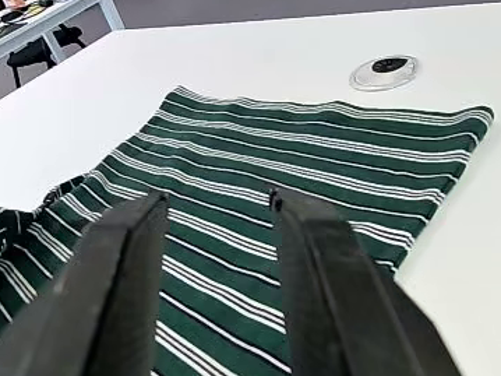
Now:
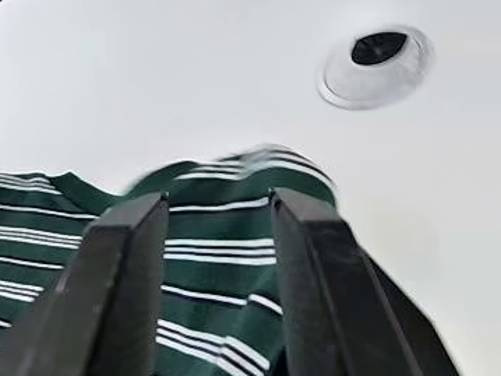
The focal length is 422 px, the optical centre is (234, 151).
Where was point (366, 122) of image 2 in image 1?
[379, 96]
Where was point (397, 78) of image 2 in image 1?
[399, 77]
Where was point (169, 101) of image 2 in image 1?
[240, 93]
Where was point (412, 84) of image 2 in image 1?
[408, 79]
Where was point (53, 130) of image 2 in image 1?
[145, 110]
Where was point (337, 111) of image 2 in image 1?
[360, 92]
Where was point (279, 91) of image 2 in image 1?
[322, 85]
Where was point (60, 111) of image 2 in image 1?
[150, 100]
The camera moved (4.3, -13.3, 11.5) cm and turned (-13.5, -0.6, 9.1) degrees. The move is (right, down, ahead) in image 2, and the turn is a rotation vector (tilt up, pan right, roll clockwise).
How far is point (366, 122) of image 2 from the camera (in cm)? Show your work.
In image 1: (379, 96)
Lens distortion: small
With the camera's turn undone = (379, 96) rotated by (13.5, 0.6, -9.1) degrees = (375, -35)
Shift in y = -35 - 122 = -157 px
Pixels from centre = -35 - 151 = -186 px
Depth = (focal length · move down - pixels from centre · move ahead) / shift = (422 · (-13.3) - (-186) · 11.5) / (-157) = (-5612.6 - (-2139)) / (-157) = -3473.6 / (-157) = 22.1 cm
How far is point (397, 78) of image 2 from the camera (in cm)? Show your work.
In image 1: (399, 77)
Lens distortion: small
With the camera's turn undone = (399, 77) rotated by (13.5, 0.6, -9.1) degrees = (395, -61)
Shift in y = -61 - 78 = -139 px
Pixels from centre = -61 - 151 = -212 px
Depth = (focal length · move down - pixels from centre · move ahead) / shift = (422 · (-13.3) - (-212) · 11.5) / (-139) = (-5612.6 - (-2438)) / (-139) = -3174.6 / (-139) = 22.8 cm
